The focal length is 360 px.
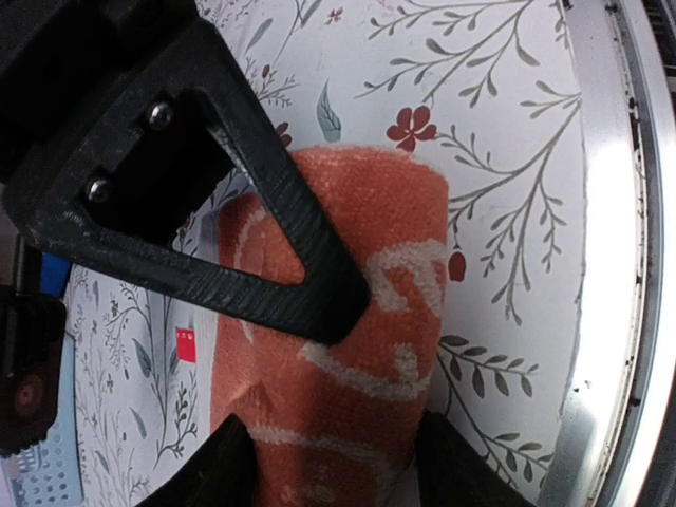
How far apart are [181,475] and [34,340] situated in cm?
6.9

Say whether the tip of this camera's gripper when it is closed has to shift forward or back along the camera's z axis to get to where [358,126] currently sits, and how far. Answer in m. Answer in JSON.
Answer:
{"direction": "forward", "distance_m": 0.035}

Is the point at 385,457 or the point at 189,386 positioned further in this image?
the point at 189,386

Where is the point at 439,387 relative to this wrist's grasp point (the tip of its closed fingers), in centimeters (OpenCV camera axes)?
(3.0, -1.1, 0.3)

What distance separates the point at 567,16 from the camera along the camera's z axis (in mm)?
87

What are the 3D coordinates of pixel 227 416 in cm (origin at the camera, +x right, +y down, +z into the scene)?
(-2.9, 4.6, 8.7)

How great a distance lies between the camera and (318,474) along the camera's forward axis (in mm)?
75

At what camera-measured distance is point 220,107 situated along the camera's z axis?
0.240 ft

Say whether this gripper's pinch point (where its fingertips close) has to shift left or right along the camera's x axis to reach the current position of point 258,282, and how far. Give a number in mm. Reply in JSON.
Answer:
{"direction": "left", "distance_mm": 17}

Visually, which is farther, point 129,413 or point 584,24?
point 129,413

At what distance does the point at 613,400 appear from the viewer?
0.069 metres

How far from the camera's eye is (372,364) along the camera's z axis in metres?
0.076

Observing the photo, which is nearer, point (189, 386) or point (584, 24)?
point (584, 24)

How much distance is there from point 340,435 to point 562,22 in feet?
0.465

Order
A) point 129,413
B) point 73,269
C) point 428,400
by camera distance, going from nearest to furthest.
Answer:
point 428,400 < point 129,413 < point 73,269

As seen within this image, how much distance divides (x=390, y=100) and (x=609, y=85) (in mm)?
77

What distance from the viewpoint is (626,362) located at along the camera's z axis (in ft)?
0.226

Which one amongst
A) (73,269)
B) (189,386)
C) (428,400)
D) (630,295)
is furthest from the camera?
(73,269)

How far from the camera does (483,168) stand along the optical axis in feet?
0.328

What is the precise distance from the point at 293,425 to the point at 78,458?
363 mm

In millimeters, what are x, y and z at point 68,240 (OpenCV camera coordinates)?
(-59, -2, 65)

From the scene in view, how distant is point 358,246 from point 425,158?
4.9 centimetres

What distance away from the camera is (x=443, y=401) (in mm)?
96

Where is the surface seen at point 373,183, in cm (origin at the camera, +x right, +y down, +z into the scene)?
(0.9, -1.5, 7.9)

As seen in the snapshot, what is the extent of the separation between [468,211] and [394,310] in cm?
4.3

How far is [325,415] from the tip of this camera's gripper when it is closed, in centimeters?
2.3

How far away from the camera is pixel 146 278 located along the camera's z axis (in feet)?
0.234
